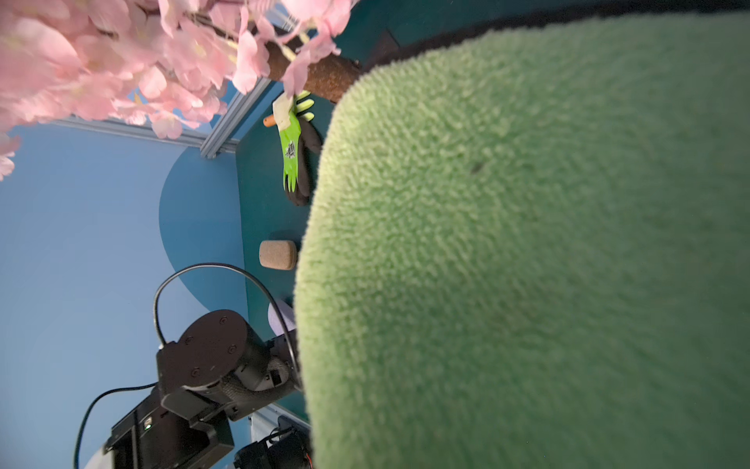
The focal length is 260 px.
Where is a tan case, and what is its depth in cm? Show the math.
Position in the image: (277, 255)
Edges: (278, 240), (278, 269)
Apparent span = 269 - 240 = 29 px
Real span: about 6.5 cm
Depth = focal length * real span / apparent span = 260 * 6.5 / 29 = 58.3 cm
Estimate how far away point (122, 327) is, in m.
0.679
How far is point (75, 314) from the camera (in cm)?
62.6
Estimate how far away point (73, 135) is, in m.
0.672
